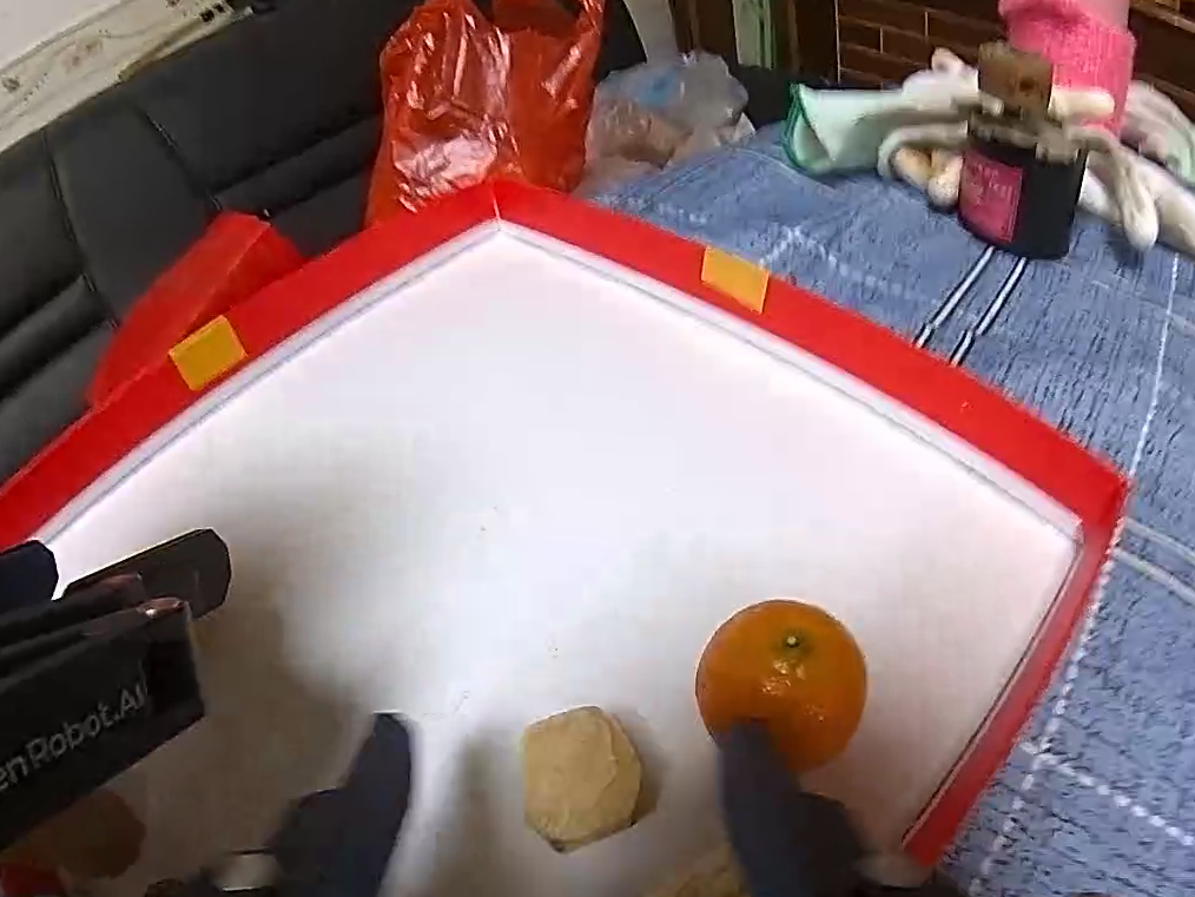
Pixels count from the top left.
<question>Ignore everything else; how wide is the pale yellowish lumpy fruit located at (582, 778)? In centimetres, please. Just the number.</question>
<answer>2.2</answer>
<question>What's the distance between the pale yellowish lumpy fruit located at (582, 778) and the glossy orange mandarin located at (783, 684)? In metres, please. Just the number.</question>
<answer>0.041</answer>
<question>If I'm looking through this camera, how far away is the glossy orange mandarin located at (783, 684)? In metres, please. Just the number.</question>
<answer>0.125</answer>
